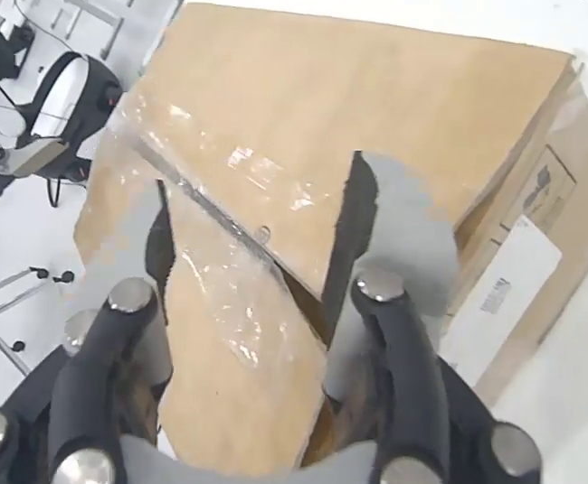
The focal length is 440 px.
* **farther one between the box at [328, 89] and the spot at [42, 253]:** The spot at [42, 253]
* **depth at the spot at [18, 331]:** 238.2 centimeters
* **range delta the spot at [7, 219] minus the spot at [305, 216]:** 278.7 centimeters
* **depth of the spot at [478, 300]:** 18.3 centimeters
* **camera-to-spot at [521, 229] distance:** 17.3 centimeters
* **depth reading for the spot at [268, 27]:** 24.6 centimeters
